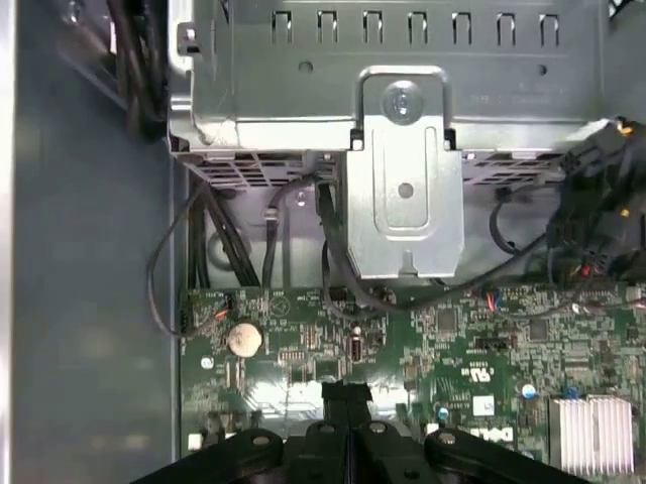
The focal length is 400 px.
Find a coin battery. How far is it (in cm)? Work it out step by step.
Pixel: (243, 340)
Edge pixels: (232, 327), (256, 351)
Size in the image = sqrt((256 - 232)^2 + (351 - 327)^2) = 34 px
Actual size ≈ 2.0 cm
Depth = focal length * actual size / size in the image = 400 * 2.0 / 34 = 23.5 cm
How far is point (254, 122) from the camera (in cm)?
16.5
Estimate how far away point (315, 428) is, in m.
0.11
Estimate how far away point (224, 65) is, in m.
0.16
